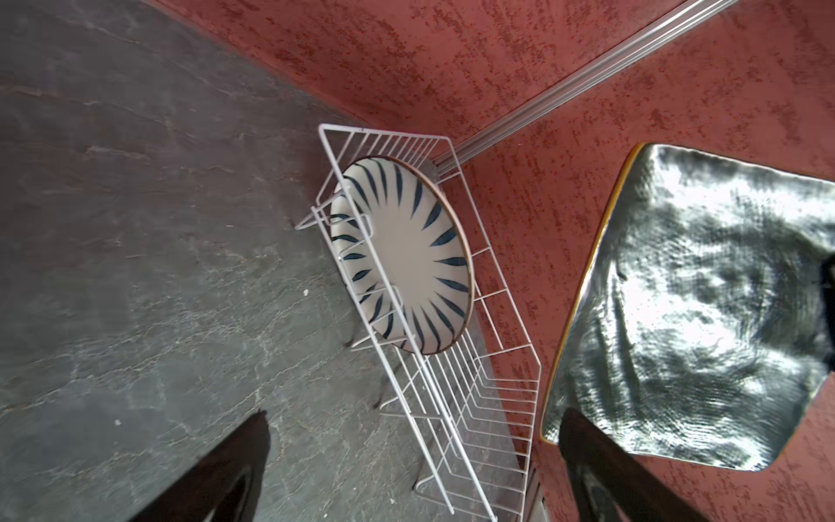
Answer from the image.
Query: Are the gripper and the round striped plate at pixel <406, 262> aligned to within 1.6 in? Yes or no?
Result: no
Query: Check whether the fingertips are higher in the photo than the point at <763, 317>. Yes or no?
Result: no
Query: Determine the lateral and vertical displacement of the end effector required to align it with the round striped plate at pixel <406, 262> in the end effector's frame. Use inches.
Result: 0.2 left / 2.1 down
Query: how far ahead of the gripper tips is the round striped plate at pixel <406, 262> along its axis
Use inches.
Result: 8.3
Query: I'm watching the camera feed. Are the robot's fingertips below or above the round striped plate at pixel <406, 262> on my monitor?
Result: below
